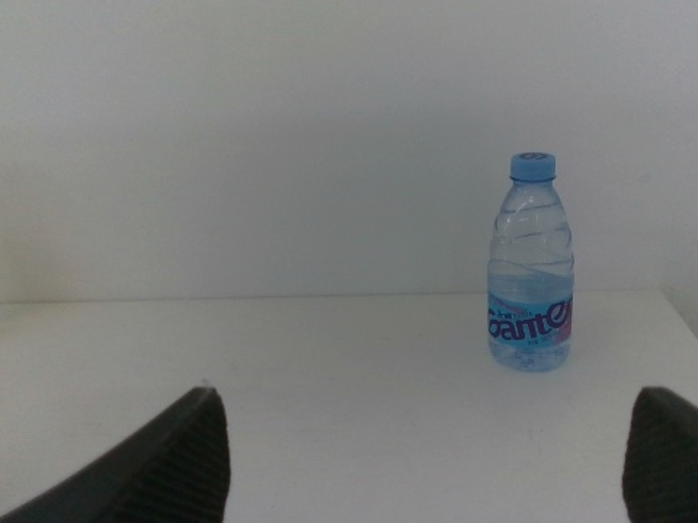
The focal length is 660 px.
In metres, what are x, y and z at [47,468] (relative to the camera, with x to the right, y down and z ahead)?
(-0.193, 0.133, 0.439)

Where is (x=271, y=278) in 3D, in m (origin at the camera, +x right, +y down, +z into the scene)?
(-0.078, 0.017, 0.666)

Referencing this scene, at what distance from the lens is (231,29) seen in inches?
22.54

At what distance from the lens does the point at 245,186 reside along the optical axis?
0.63 metres

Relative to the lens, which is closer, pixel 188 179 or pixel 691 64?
pixel 691 64

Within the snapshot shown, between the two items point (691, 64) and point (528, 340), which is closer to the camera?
point (528, 340)

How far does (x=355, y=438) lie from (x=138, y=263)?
0.34m

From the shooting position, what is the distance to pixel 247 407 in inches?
19.17

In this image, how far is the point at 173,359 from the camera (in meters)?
0.56

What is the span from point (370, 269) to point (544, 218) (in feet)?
0.74

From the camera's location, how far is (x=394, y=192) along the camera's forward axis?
2.008 ft

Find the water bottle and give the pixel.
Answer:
[534, 268]

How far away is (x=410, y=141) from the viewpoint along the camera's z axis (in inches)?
23.25

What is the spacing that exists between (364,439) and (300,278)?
0.25 metres

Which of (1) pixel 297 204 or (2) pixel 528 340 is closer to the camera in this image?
(2) pixel 528 340

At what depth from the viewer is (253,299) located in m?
0.66

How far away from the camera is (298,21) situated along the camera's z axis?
1.844 feet

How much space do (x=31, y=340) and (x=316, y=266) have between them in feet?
0.86
